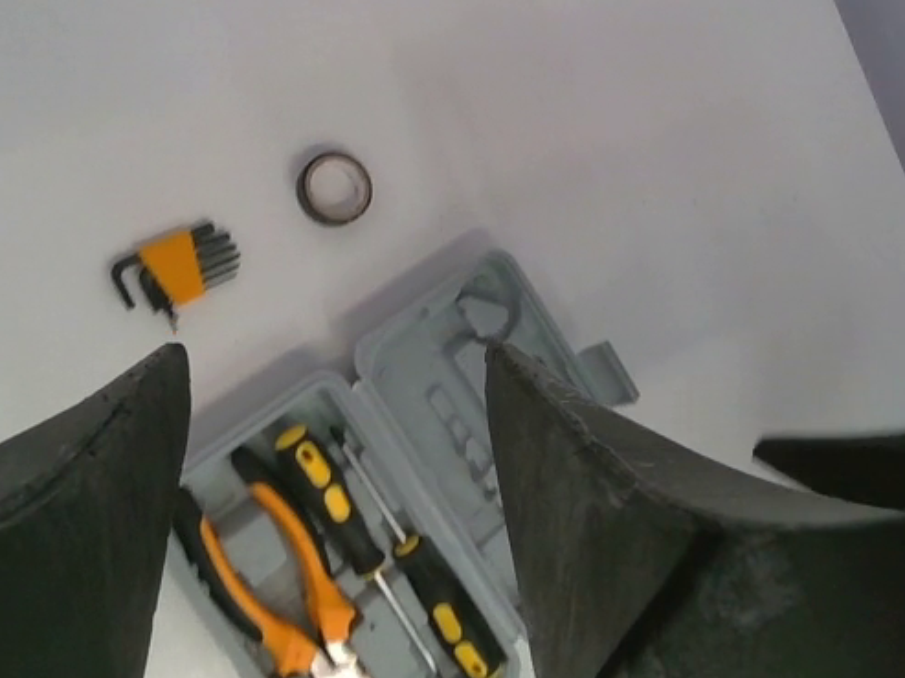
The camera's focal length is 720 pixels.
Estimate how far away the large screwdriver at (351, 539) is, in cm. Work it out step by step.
Actual size ≈ 15.1 cm
Edge pixels: (286, 430), (431, 673)
Size in pixels = √((431 - 286)² + (673 - 430)²) = 283 px
Depth = focal length × actual size / size in pixels = 720 × 15.1 / 283 = 38.4 cm
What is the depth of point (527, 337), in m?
0.43
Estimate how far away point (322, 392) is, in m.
0.38
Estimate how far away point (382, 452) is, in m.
0.38
